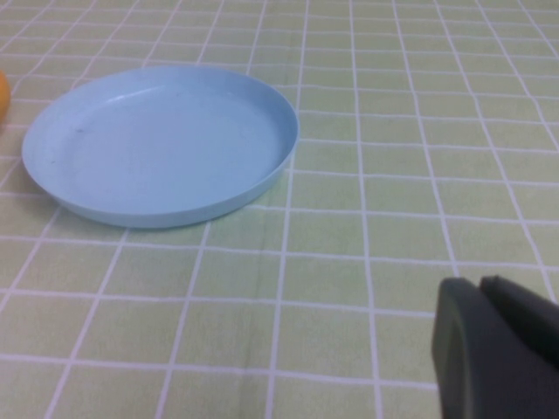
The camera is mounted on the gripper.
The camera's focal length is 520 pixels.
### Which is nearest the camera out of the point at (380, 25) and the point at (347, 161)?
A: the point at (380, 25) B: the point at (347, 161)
B

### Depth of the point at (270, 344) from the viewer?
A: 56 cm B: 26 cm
B

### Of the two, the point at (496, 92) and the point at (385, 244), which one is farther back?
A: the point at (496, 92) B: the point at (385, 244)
A

